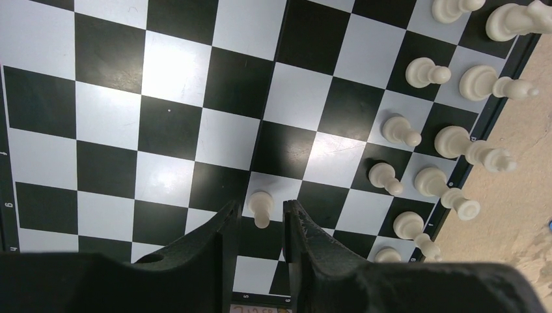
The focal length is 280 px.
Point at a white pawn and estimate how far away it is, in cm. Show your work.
Location: (262, 208)
Endpoints: (261, 191), (261, 228)
Size in pixels = 228 - 191 = 37 px
True size: about 2.2 cm
Distance = focal length * true size / size in pixels = 280 * 2.2 / 37 = 16.6 cm
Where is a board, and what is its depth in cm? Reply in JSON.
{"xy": [168, 124], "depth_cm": 15.1}
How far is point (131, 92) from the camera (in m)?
0.143
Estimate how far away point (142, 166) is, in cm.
15.8
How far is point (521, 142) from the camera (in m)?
0.196
